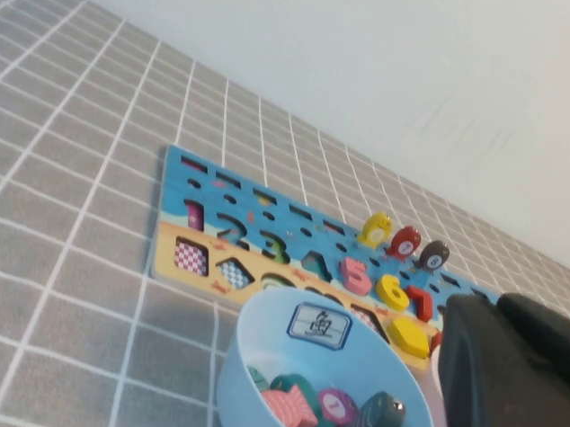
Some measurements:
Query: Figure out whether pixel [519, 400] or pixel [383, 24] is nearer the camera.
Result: pixel [519, 400]
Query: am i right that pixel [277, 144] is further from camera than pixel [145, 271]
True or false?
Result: true
